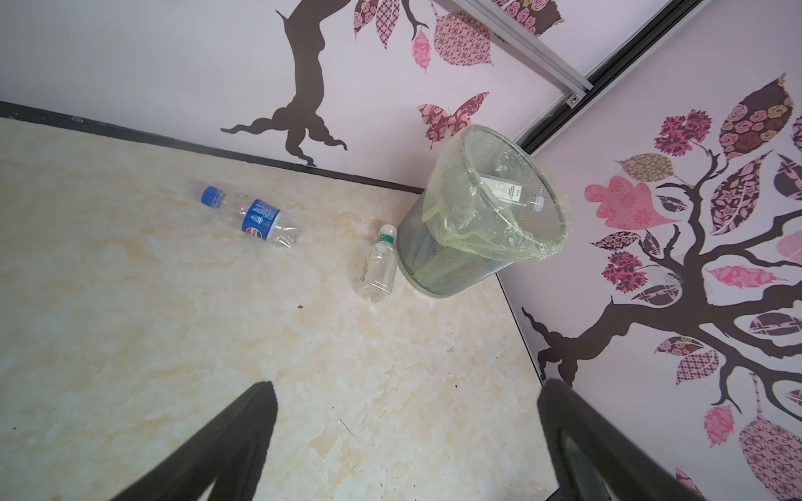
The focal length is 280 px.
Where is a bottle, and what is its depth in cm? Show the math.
Position in the image: (249, 214)
Opposite edges: (243, 230), (258, 199)
Size in the image = √((258 - 243)² + (230 - 199)²) = 34 px
Physical size ≈ 5.4 cm
Distance from the camera = focal length · physical size / size in the image = 280 · 5.4 / 34 = 44.5 cm
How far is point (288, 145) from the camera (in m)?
0.616
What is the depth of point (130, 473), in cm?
30.2
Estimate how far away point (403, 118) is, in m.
0.667
